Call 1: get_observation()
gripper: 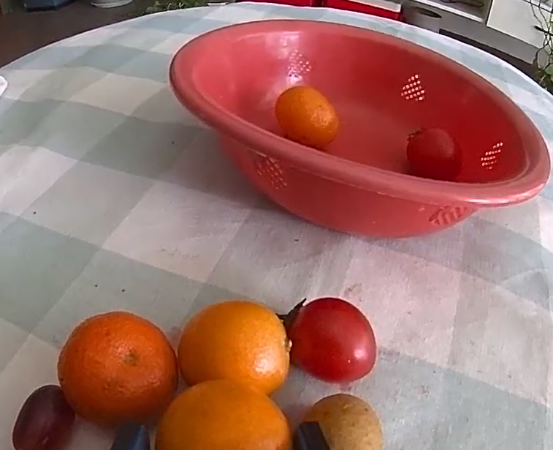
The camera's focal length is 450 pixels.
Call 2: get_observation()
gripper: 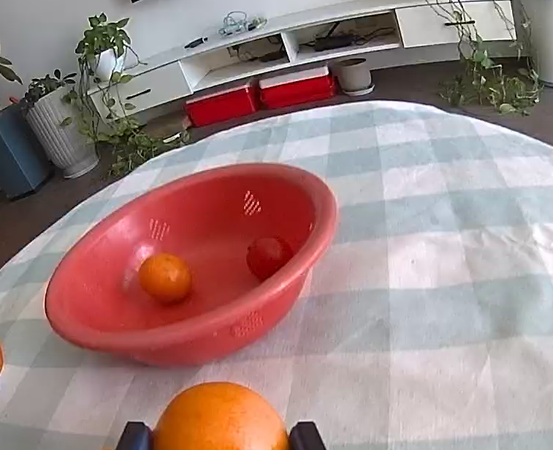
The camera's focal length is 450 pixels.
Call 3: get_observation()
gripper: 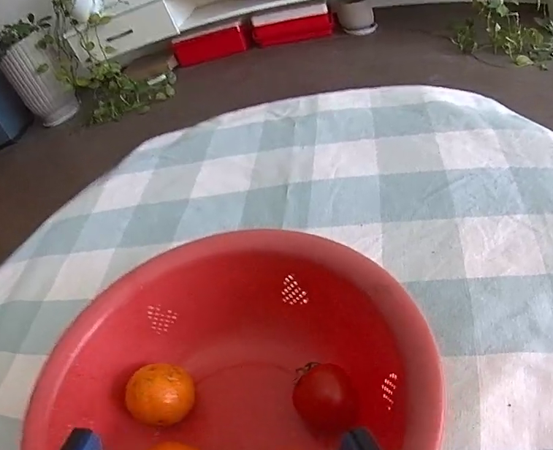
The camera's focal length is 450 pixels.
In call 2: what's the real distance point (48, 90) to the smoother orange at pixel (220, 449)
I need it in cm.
245.4

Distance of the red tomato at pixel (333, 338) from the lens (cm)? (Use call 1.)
14.4

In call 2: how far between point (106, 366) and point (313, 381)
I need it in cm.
14.7

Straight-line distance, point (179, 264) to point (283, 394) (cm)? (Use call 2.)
12.7

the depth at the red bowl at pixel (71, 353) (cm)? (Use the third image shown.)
21.5

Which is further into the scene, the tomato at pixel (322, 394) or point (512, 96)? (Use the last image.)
point (512, 96)

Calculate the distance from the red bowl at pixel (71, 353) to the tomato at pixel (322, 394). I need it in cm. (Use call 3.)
13.4

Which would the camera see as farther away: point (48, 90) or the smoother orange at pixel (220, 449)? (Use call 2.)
point (48, 90)

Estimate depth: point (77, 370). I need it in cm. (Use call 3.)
21.4

